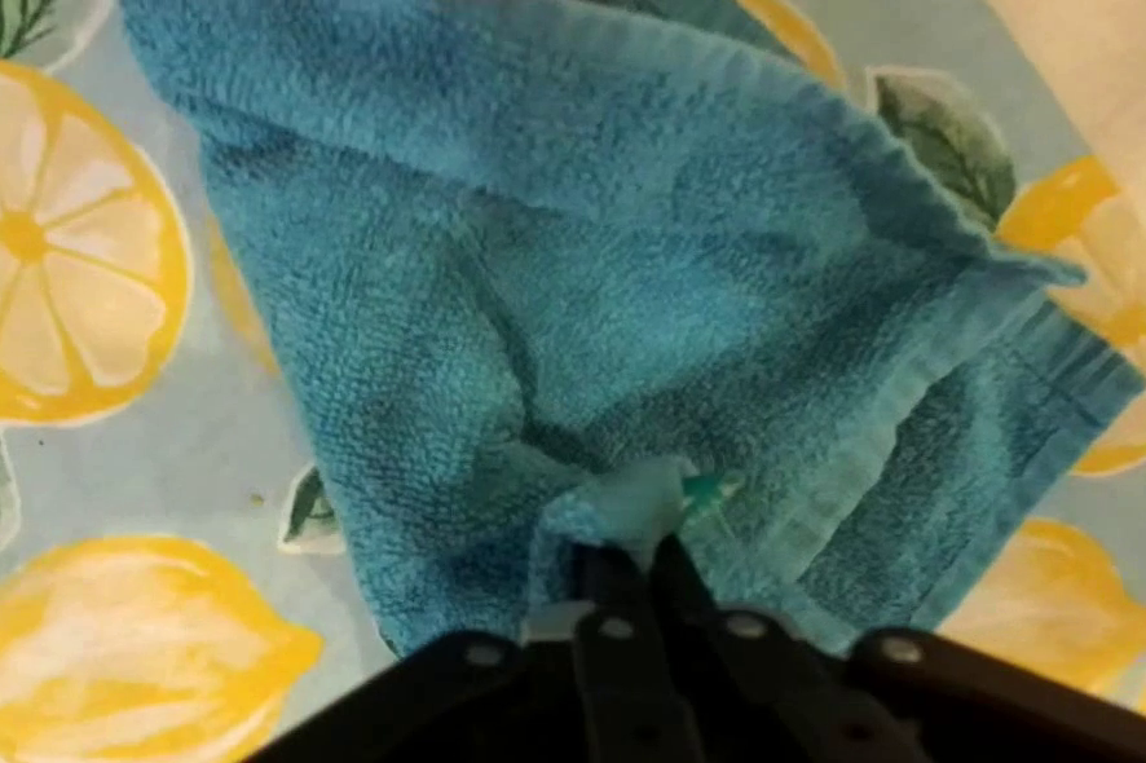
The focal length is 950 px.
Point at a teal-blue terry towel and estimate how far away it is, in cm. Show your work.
Location: (662, 325)
Edge pixels: (267, 327), (1083, 327)
Size in the image = 1083 − 267 = 816 px
Real size ≈ 18.9 cm
Depth = focal length × real size / size in the image = 950 × 18.9 / 816 = 22.0 cm
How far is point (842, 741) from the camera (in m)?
0.096
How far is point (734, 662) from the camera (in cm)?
11.9
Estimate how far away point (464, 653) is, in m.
0.119
